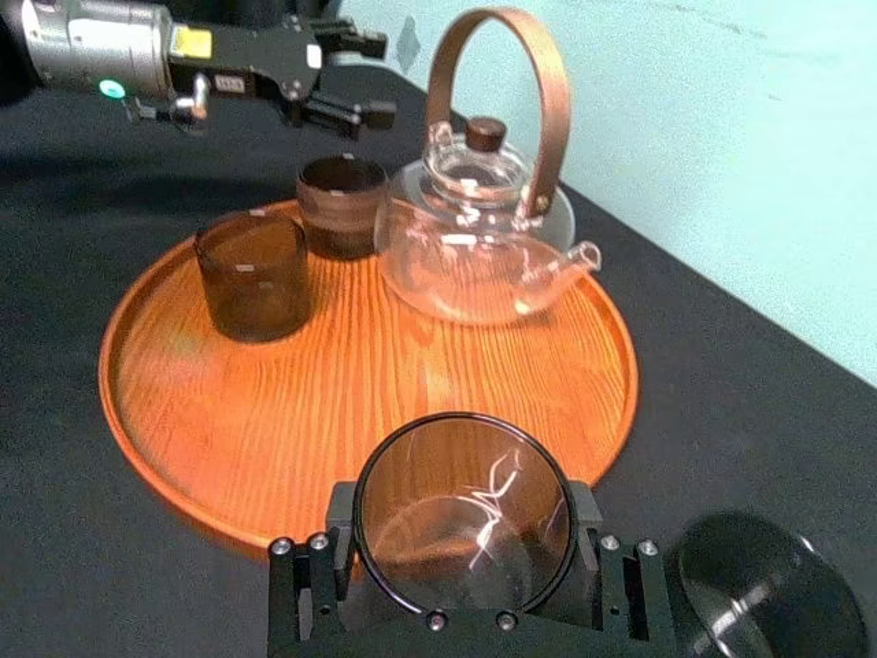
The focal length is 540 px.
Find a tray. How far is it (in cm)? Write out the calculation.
Location: (344, 413)
Opposite edges: (100, 382), (629, 429)
Size in pixels = sqrt((629 - 100)**2 + (429 - 382)**2) = 531 px
Physical size ~ 28.7 cm
Depth = focal length * physical size / size in pixels = 540 * 28.7 / 531 = 29.2 cm
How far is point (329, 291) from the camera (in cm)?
39.0
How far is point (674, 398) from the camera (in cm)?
34.2
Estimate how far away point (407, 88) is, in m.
0.784
